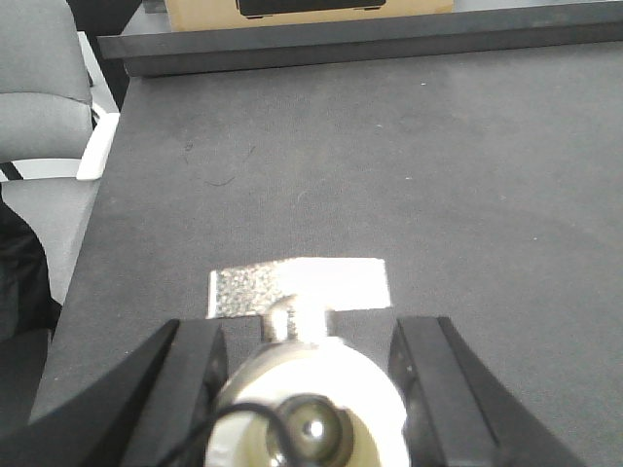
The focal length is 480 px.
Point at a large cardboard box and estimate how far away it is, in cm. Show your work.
Pixel: (185, 19)
Edges: (169, 15), (408, 15)
Size in pixels = 408 − 169 = 239 px
Physical size ≈ 39.7 cm
Distance from the camera = focal length × physical size / size in pixels = 480 × 39.7 / 239 = 79.7 cm
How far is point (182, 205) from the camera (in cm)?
65.6
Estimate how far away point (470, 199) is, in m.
0.635
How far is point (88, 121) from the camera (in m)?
1.065
